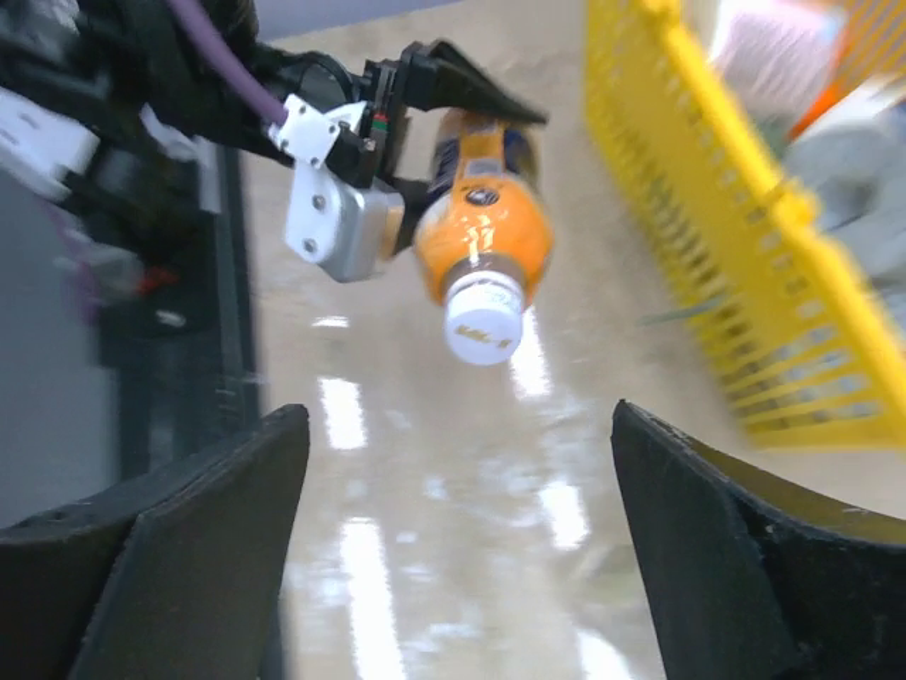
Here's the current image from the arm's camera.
Input: hey, could you tell me where the bottle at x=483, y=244 is compared to the gripper's fingertips? i'd like x, y, z in metres, with the camera's axes being x right, y down, z forward.
Output: (0.009, -0.060, 0.077)
